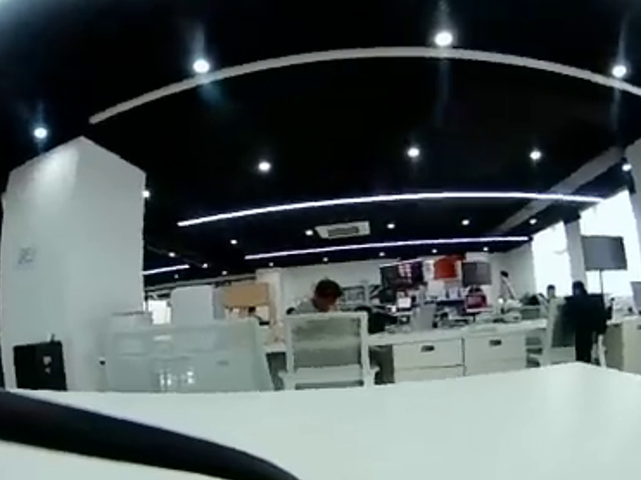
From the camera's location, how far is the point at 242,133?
371.6cm

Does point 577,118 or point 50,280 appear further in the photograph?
point 577,118

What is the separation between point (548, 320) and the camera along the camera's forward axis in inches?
68.77

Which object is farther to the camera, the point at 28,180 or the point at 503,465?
the point at 28,180

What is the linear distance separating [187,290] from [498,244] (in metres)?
4.742

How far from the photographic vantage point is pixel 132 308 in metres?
2.900

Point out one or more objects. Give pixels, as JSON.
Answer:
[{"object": "black data cable", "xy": [23, 425]}]

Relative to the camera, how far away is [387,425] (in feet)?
1.345

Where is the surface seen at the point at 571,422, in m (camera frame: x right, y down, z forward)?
(0.296, 0.194, 0.312)

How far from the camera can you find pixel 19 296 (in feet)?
7.261

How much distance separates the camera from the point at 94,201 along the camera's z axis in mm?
2589

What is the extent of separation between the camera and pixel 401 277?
4814mm

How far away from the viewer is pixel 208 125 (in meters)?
3.490

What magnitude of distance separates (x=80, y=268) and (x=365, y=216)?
3755 millimetres

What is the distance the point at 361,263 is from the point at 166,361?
4582mm

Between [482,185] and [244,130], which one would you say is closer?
[244,130]

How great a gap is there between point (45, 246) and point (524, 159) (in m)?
5.252

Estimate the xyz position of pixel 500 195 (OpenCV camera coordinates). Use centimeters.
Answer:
(256.9, -74.0, 484.3)
